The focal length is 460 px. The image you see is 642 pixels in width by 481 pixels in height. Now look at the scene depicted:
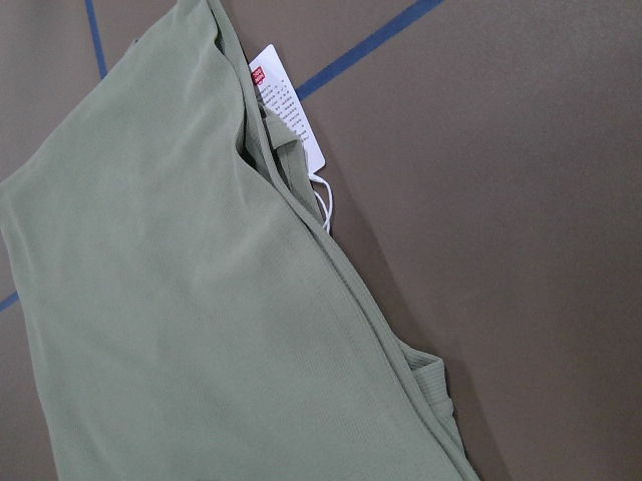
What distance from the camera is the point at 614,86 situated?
0.210m

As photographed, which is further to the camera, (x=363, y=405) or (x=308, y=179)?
(x=308, y=179)

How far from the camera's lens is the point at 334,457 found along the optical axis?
0.872ft

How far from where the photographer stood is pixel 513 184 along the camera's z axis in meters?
0.229

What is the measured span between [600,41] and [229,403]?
29.4 centimetres

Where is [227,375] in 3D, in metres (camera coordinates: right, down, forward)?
(-0.064, 0.092, 0.313)

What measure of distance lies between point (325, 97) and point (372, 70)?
3.4cm

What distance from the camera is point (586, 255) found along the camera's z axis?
210mm

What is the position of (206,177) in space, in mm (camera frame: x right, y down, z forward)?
(-85, -45, 339)

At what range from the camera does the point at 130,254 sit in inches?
14.89

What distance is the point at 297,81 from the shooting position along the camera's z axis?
305 millimetres

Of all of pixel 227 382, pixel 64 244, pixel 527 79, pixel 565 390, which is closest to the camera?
pixel 565 390

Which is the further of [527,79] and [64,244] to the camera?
[64,244]

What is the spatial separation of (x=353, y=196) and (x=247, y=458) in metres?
0.181

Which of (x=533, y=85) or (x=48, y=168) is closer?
(x=533, y=85)

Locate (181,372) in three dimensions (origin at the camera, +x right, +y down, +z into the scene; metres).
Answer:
(-0.102, 0.096, 0.335)

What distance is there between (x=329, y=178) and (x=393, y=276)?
73 millimetres

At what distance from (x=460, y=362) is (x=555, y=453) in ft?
0.183

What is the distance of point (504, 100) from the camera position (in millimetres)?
236

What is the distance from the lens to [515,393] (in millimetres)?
221

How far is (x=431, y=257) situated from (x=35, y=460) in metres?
0.420

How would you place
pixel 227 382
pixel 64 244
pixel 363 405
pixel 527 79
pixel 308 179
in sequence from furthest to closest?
pixel 64 244 → pixel 227 382 → pixel 308 179 → pixel 363 405 → pixel 527 79

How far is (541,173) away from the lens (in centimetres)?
22.3
